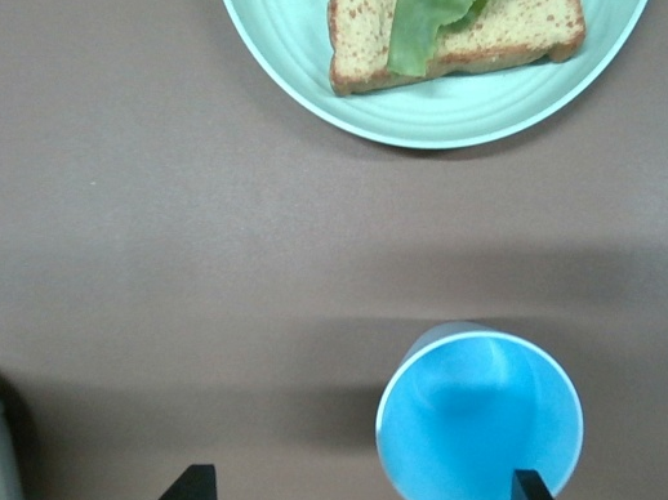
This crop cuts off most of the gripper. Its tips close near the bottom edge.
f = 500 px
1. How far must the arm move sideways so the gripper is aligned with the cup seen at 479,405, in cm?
right by 5.4 centimeters
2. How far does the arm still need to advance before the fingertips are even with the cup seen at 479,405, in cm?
10.4 centimeters
